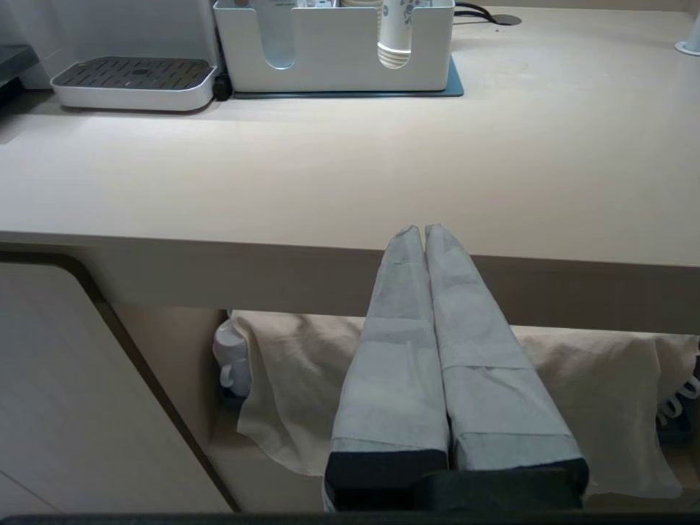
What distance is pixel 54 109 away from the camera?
0.618m

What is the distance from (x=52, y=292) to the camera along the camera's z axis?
19.52 inches

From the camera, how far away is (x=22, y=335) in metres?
0.565

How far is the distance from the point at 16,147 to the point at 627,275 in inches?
25.40

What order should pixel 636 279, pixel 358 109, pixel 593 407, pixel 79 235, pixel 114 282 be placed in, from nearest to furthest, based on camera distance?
1. pixel 636 279
2. pixel 79 235
3. pixel 114 282
4. pixel 358 109
5. pixel 593 407

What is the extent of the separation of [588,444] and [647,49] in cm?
62.4

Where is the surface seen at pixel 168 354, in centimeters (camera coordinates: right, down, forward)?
(-24.1, 12.2, 64.8)

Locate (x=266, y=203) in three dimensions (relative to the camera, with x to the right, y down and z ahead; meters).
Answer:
(-0.079, -0.057, 0.460)

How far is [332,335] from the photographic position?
0.748 metres

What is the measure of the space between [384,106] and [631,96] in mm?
325

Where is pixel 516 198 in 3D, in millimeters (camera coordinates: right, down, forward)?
(161, -62, 451)

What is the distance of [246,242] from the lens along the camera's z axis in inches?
16.53

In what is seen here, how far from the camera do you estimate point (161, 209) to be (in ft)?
1.506

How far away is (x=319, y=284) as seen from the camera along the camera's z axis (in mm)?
447

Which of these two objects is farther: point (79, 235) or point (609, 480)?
point (609, 480)

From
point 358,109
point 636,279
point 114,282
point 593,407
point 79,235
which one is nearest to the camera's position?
point 636,279

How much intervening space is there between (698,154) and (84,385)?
787 millimetres

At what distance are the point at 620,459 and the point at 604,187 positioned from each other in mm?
488

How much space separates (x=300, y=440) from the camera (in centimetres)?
78.8

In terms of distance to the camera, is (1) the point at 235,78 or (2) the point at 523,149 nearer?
(2) the point at 523,149

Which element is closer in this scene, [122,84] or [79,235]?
[79,235]

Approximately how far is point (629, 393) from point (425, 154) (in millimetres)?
488

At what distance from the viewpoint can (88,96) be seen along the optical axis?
23.52 inches
